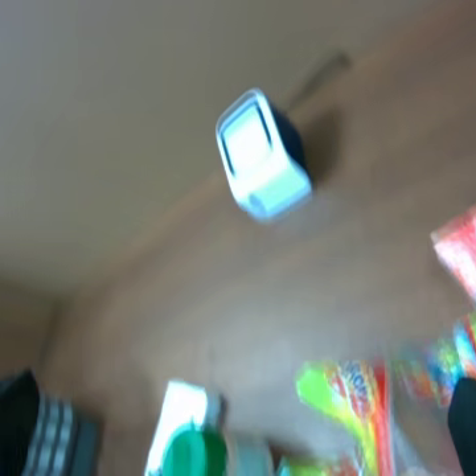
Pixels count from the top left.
Where is the green lid left-right relative to the gripper fingers, and how far? -> left: 40 mm
How far ahead along the tool axis is the green lid from the TCP? -> 171 mm
tell me up or down in the wrist image to point at the green lid -> down
